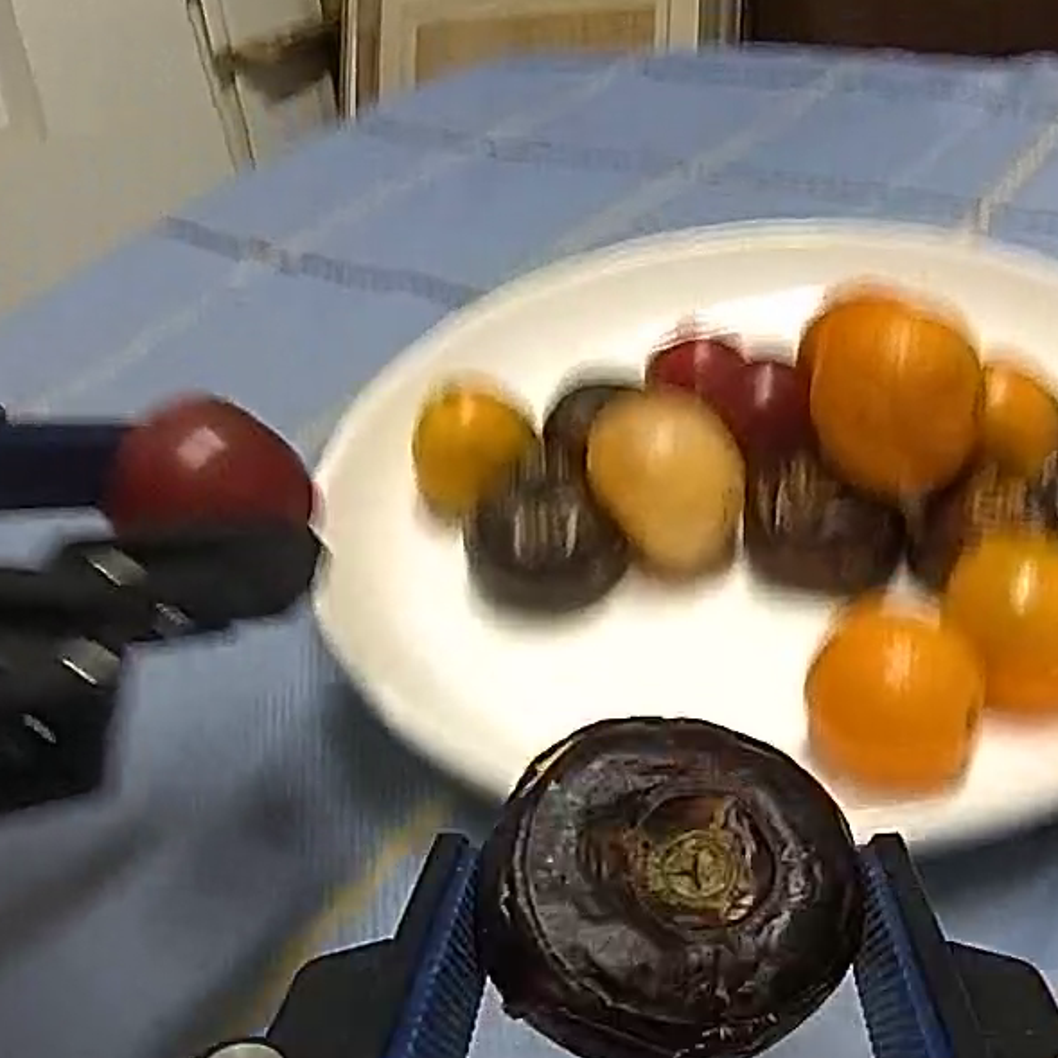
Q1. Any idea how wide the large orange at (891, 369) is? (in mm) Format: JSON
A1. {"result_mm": 40}

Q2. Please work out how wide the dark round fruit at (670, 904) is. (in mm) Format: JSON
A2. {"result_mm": 39}

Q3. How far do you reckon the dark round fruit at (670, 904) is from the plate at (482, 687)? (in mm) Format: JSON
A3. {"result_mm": 162}

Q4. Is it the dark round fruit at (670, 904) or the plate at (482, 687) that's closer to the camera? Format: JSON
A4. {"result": "dark round fruit"}

